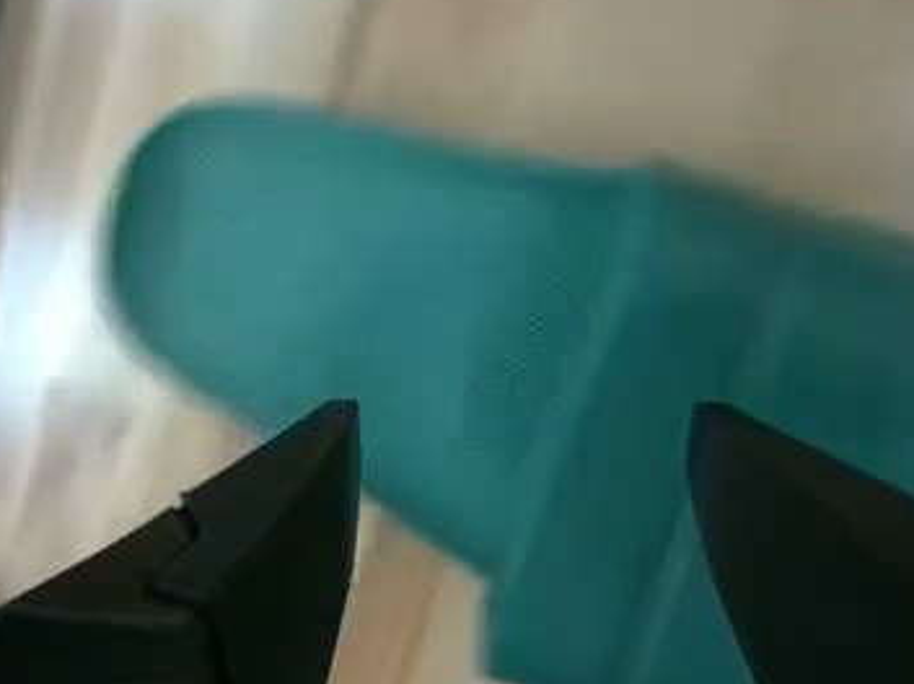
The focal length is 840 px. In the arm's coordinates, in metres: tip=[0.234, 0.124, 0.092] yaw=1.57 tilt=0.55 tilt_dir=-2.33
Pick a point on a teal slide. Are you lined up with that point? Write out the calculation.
Teal slide: pixel (620, 400)
Spot straight below the gripper: (597, 408)
Error right in the image ≈ 0.004 m
Error up in the image ≈ 0.001 m
Image right, in the arm's axes = (cos(yaw), sin(yaw)) = (cos(1.57), sin(1.57)) = (0.001, 1.000)
Image up, in the arm's axes = (-sin(yaw), cos(yaw)) = (-1.000, 0.001)
Move = error right · image right + error up · image up = 0.004 · (0.001, 1.000) + 0.001 · (-1.000, 0.001) = (-0.001, 0.004) m
New position = tip + move = (0.234, 0.124) + (-0.001, 0.004) = (0.233, 0.128) m
Length of the move = √((-0.001)² + 0.004²) = 0.004 m
Lined up (within 0.02 m)? 0.004 < 0.02, so yes
